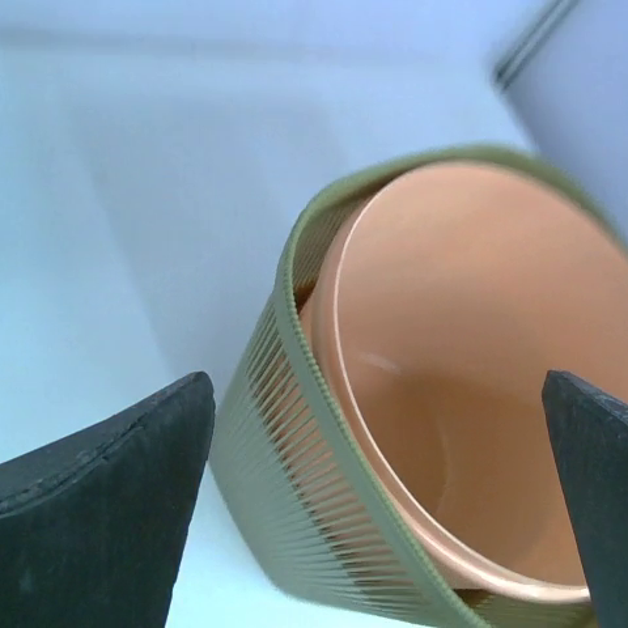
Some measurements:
end effector to the green container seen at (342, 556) axial: 0.9cm.
the green container lateral side relative to the gripper: Left.
